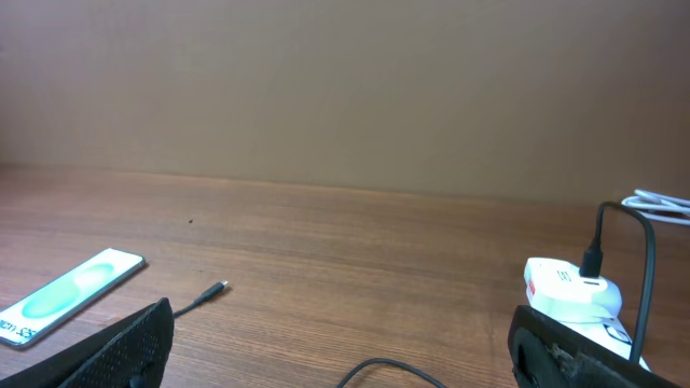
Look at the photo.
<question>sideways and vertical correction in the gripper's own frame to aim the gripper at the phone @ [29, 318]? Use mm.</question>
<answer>Move the gripper 314 mm left and 188 mm down.</answer>
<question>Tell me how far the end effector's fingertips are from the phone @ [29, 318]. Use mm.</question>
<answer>Estimated at 412 mm.</answer>
